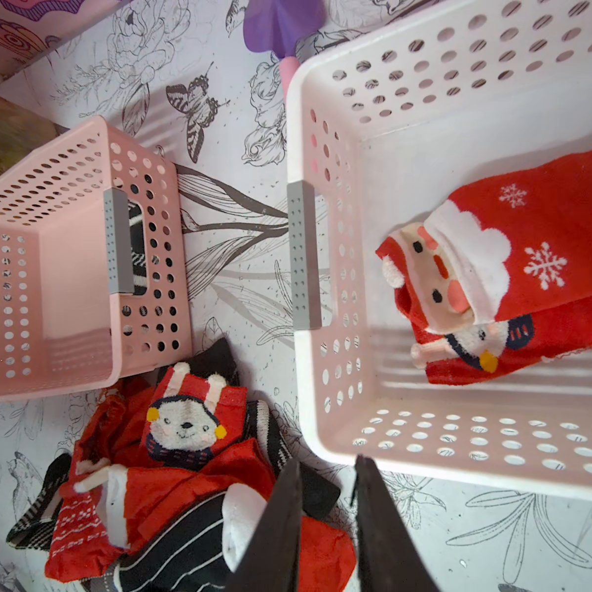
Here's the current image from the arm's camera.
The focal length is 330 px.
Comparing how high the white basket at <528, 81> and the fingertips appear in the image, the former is higher.
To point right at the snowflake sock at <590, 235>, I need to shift 13.8 cm to the right and 3.3 cm up.
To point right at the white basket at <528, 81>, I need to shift 12.3 cm to the right and 10.4 cm up.
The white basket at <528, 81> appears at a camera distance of 20.6 cm.
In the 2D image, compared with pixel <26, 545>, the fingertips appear higher.
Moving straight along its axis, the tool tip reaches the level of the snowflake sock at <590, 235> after 10.8 cm.
